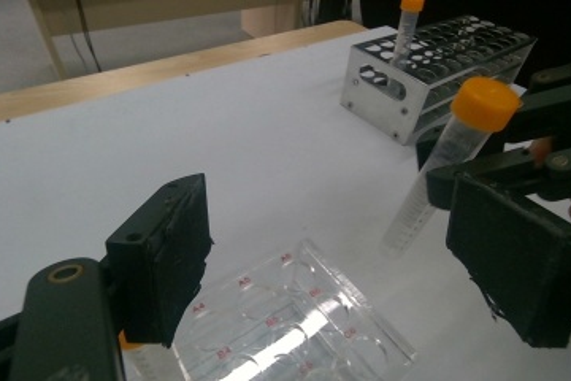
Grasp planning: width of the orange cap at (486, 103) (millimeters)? I'd say 20 mm.
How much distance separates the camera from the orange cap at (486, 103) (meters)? Roughly 0.118 m.
